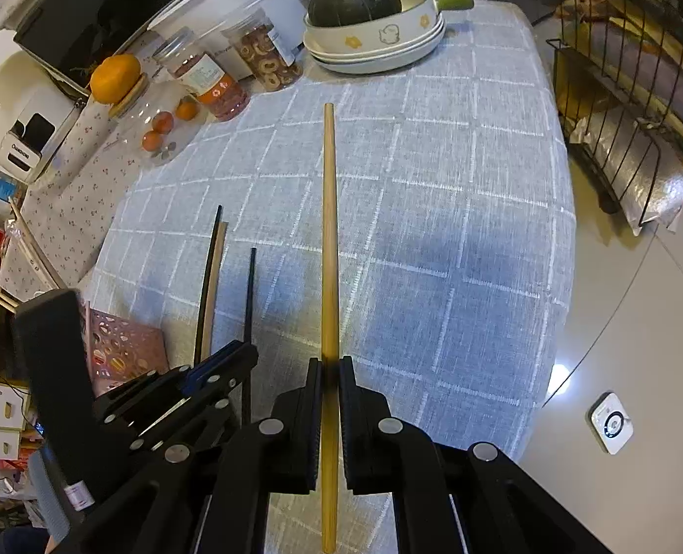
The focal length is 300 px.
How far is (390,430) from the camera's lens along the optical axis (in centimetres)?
7.5

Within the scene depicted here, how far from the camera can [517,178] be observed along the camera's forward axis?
0.20 m

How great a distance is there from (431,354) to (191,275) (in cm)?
24.5

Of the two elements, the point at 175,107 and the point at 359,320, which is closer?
the point at 359,320

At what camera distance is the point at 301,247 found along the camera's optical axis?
0.25 metres

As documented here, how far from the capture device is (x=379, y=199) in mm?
239

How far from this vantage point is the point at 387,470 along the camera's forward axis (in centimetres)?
6.6

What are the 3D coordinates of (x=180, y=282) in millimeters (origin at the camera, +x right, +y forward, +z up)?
(-174, 295, -4)

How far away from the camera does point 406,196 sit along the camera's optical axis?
231 mm

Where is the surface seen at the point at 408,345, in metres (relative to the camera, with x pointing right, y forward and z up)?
(0.046, 0.198, -0.046)

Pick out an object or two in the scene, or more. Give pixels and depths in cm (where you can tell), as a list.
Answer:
- dark squash (355, 4)
- wire rack (630, 131)
- long wooden chopstick (330, 224): 15.9 cm

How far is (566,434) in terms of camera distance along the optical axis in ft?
1.04

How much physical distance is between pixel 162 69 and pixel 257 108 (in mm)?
196

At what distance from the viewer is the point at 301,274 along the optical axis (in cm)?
24.4

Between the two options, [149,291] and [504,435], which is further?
[149,291]

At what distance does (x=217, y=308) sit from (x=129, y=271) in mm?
194

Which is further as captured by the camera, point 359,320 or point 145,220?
point 145,220

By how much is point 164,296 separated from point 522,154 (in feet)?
1.25
